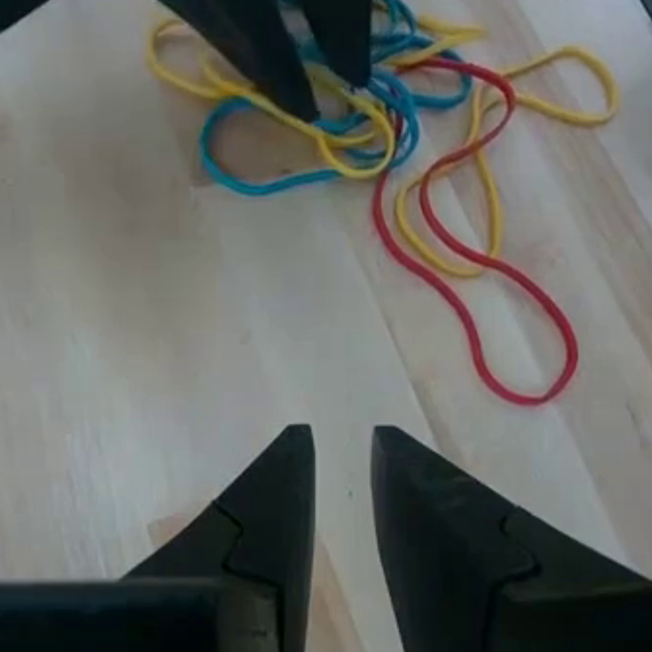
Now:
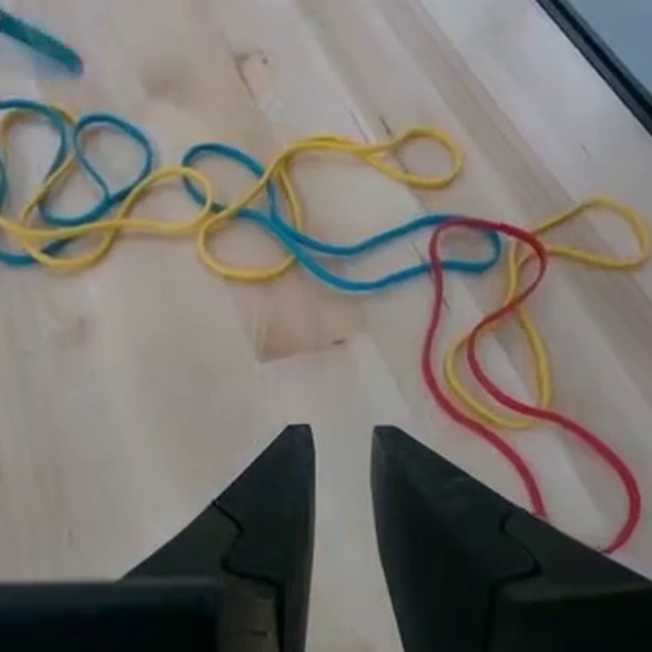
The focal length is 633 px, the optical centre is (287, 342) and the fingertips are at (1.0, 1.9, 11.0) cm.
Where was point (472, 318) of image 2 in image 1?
[427, 158]
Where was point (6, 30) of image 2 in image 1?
out of view
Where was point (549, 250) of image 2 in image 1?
[517, 96]
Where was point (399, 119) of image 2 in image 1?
out of view
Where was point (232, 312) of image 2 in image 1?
[168, 127]
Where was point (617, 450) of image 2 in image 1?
[560, 303]
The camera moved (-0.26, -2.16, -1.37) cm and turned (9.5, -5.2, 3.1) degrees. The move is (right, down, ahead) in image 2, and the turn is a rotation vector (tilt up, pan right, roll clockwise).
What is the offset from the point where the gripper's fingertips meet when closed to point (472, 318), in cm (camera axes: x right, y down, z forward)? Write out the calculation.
Same point in image 1: (427, 158)
Lens distortion: small
With the camera's turn undone = (427, 158) rotated by (-9.5, 5.2, -3.1) degrees = (475, 256)
Disparity in y = 256 - 318 = -62 px
Pixels from centre = 256 - 342 = -86 px
Depth = (focal length · move down - pixels from centre · move ahead) / disparity = (633 · (-2.16) - (-86) · (-1.37)) / (-62) = (-1367.28 - 117.82) / (-62) = -1485.1 / (-62) = 24.0 cm
Right of the camera = (x - centre x) · depth / focal length = (472 - 287) · 24.0 / 633 = 7.0 cm
Down from the camera = (y - centre y) · depth / focal length = (318 - 342) · 24.0 / 633 = -0.9 cm
From the fingertips = (right, down, depth) - fingertips = (7.0, -0.9, 24.0) - (1.0, 1.9, 11.0) = (6.0, -2.8, 13.0) cm
If I closed now, would that point be between the fingertips? no
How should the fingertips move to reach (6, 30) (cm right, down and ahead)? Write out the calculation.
Same point in image 1: out of view, so can't triangulate
Depth ≈ 27.8 cm
Right of the camera ≈ -12.5 cm
Down from the camera ≈ -13.9 cm
From the fingertips = (right, down, depth) - fingertips = (-12.5, -13.9, 27.8) - (1.0, 1.9, 11.0) = (-13.5, -15.8, 16.8) cm
If I closed now, would that point be between the fingertips? no
